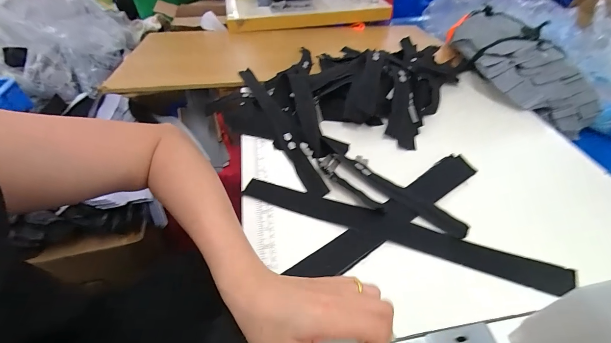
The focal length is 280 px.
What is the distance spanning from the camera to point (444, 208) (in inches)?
14.30

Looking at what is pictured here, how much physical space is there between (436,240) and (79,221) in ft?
1.956

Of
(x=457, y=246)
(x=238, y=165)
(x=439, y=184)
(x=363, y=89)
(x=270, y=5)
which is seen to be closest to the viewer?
(x=457, y=246)

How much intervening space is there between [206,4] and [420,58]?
0.908m

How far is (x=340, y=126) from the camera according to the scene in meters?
0.485

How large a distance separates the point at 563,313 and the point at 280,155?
1.189 feet

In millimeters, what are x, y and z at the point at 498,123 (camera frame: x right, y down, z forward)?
(362, -91, 522)

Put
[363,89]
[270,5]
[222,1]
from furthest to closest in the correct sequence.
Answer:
[222,1], [270,5], [363,89]

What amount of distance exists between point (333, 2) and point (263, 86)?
604 millimetres

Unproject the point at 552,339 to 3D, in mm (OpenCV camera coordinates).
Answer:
(116, 79, 131)

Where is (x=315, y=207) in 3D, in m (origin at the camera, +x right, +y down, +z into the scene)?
(0.013, 0.047, 0.369)

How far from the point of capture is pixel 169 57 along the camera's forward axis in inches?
30.23

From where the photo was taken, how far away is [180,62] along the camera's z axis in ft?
2.438

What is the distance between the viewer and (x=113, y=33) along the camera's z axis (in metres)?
0.773

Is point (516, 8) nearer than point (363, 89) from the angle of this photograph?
No

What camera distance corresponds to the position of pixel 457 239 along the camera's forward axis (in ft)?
1.098

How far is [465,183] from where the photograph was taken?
39.7cm

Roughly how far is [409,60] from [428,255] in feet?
1.315

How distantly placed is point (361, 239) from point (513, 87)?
1.373ft

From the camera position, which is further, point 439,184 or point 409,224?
point 439,184

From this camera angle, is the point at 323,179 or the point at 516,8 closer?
the point at 323,179

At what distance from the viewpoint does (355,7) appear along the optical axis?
0.940 meters

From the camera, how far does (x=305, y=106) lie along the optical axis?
0.479m
